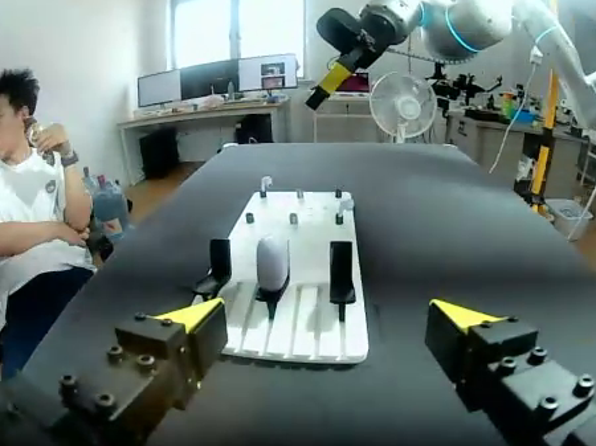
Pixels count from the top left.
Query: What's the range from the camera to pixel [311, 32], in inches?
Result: 93.1
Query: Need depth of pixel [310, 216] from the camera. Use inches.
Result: 15.0
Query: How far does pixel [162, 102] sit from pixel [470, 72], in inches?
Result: 130.0
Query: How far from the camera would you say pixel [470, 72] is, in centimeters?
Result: 224.7
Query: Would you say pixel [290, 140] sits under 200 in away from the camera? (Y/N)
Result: Y
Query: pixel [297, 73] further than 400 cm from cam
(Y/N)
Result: N
